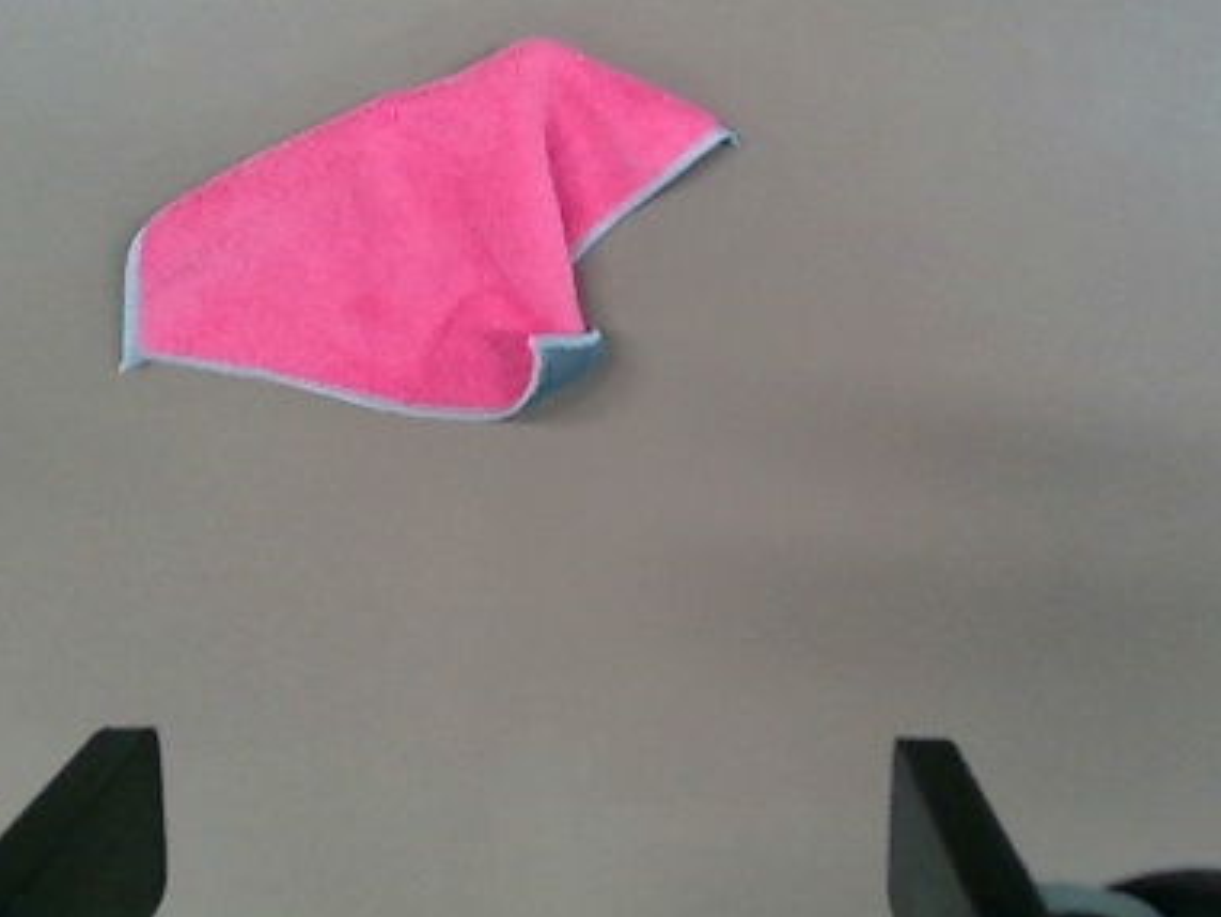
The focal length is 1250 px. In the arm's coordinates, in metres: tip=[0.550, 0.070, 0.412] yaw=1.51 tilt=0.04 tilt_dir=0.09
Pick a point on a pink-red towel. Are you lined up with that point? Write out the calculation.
Pink-red towel: at (379, 258)
Where the gripper would land: (582, 299)
Offset right in the picture ~ -0.091 m
Offset up in the picture ~ 0.020 m
Picture right, in the arm's axes = (cos(yaw), sin(yaw)) = (cos(1.51), sin(1.51)) = (0.061, 0.998)
Picture up, in the arm's axes = (-sin(yaw), cos(yaw)) = (-0.998, 0.061)
Move = offset right * picture right + offset up * picture up = -0.091 * (0.061, 0.998) + 0.020 * (-0.998, 0.061) = (-0.026, -0.090) m
Goal = tip + move = (0.550, 0.070) + (-0.026, -0.090) = (0.524, -0.020) m
Distance to move = sqrt((-0.026)**2 + (-0.090)**2) = 0.094 m
Lined up (within 0.02 m)? 0.094 >= 0.02, so no
